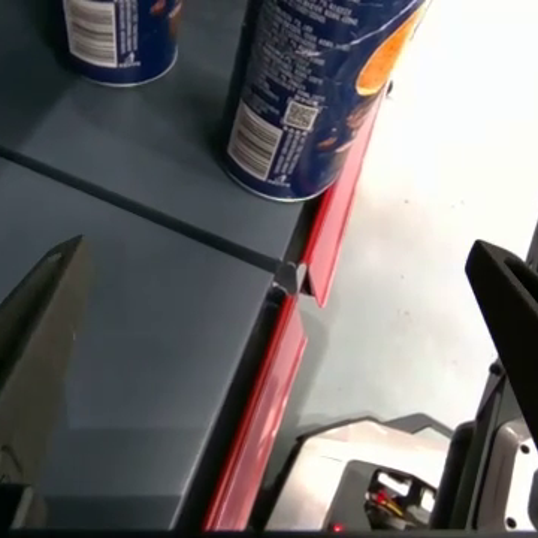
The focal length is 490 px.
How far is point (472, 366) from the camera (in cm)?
113.1
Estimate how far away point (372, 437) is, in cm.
97.8
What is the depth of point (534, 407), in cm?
10.2
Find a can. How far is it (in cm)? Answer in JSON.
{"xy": [121, 30], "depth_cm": 23.7}
